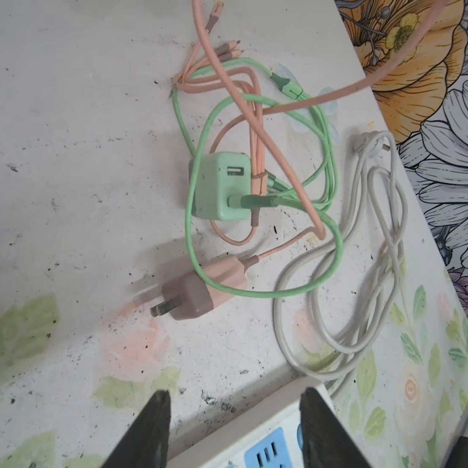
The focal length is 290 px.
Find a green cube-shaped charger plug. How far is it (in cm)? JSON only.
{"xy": [225, 170], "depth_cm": 19.6}
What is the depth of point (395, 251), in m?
0.34
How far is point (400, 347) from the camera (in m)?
0.34
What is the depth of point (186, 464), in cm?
17.3
